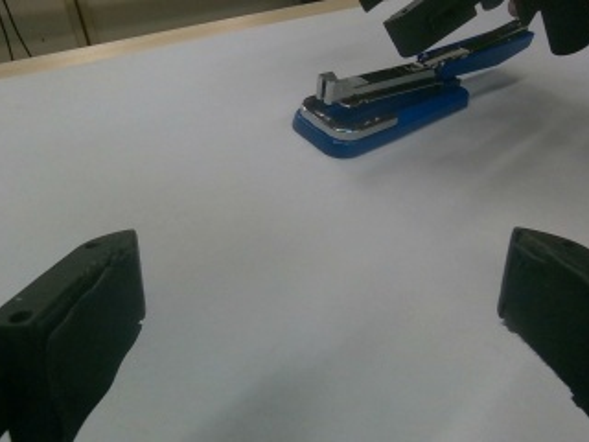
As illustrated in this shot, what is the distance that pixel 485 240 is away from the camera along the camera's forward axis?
0.670 ft

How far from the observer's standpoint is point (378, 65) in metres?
0.356

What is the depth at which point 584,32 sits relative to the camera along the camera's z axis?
24.5 centimetres

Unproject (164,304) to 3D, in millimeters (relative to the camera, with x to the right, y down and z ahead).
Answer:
(-55, 36, 168)

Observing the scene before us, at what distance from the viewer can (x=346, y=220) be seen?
210 millimetres

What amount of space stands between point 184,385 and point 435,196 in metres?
0.164

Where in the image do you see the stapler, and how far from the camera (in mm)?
(387, 105), 269 mm

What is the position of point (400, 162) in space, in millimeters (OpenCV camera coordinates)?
(65, -36, 249)

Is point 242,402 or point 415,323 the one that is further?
point 415,323

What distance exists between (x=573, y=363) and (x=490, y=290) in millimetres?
110

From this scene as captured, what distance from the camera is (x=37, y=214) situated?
203 mm

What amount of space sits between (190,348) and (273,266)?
0.174 feet

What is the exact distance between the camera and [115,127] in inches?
10.45

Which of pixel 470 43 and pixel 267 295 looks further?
pixel 470 43

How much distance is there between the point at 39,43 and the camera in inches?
46.93

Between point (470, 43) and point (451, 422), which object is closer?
point (451, 422)

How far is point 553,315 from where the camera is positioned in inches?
3.19

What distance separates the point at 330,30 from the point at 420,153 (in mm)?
225
